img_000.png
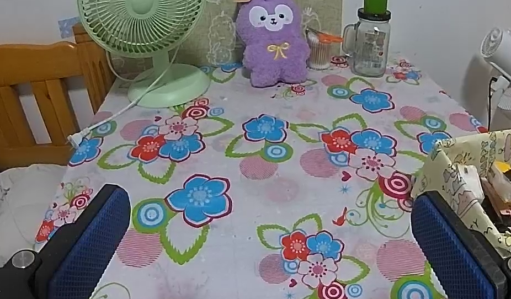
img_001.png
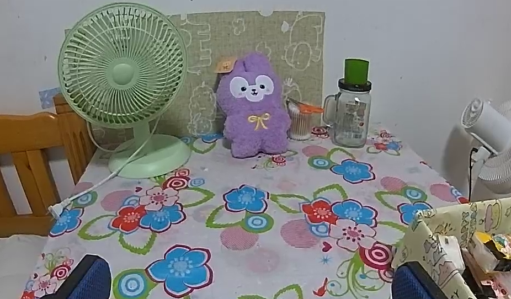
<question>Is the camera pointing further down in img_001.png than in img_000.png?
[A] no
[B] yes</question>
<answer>[A] no</answer>
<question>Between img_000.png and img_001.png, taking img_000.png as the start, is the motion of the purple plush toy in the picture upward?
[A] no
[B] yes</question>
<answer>[A] no</answer>
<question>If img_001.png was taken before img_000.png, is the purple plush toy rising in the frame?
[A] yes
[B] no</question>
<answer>[A] yes</answer>
